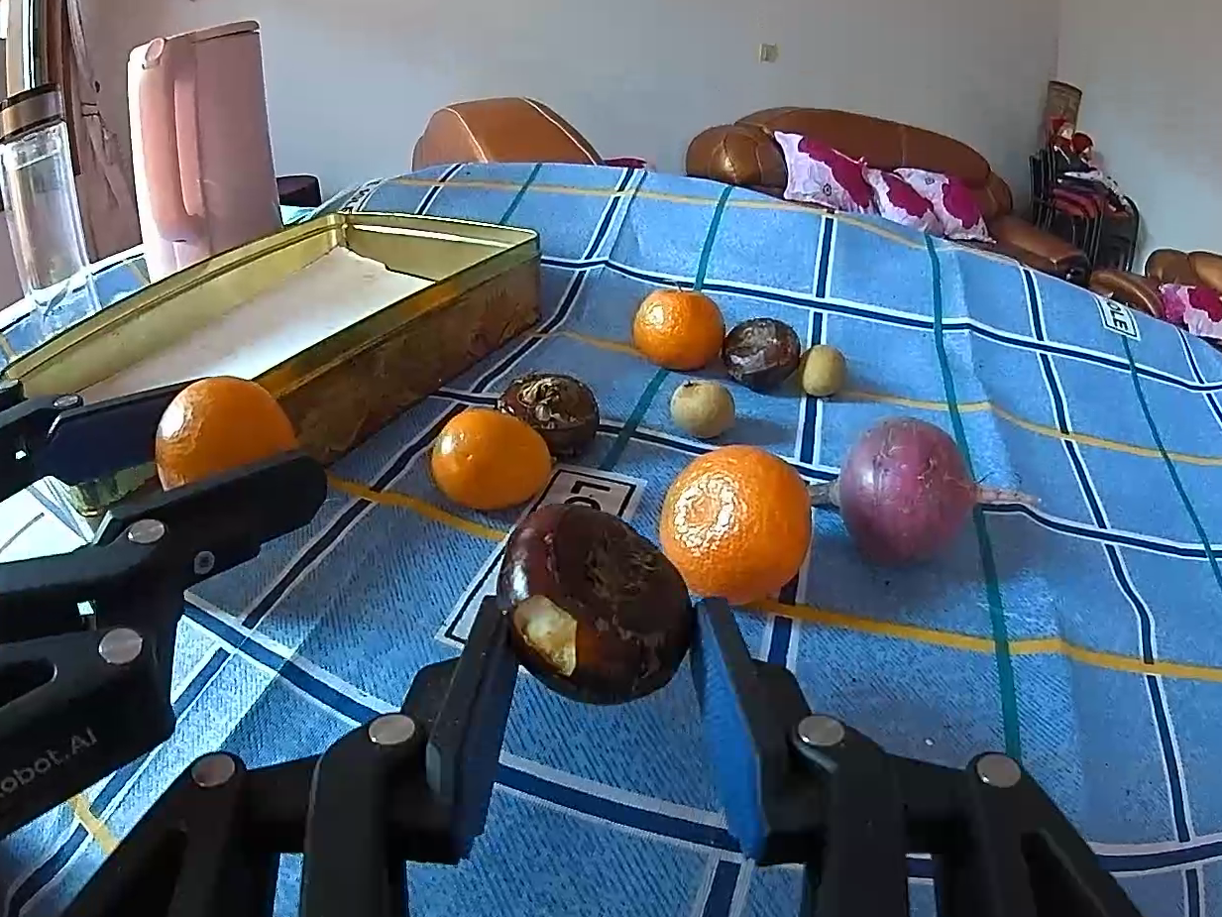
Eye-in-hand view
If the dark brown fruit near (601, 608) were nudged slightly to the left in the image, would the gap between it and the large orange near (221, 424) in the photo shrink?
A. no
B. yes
B
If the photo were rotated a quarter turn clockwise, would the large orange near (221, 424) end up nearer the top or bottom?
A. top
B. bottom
A
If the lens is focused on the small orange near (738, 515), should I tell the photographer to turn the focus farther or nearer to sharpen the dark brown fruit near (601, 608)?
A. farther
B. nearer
B
